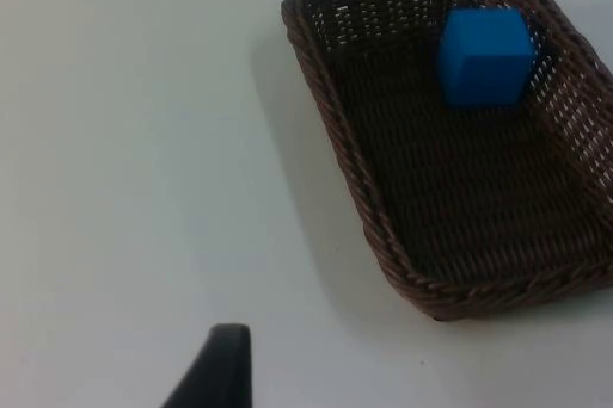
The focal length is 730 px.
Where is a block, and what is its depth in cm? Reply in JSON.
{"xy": [484, 57], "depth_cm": 49.9}
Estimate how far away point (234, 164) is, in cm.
52.3
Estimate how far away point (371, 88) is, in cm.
55.6
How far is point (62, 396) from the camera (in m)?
0.41
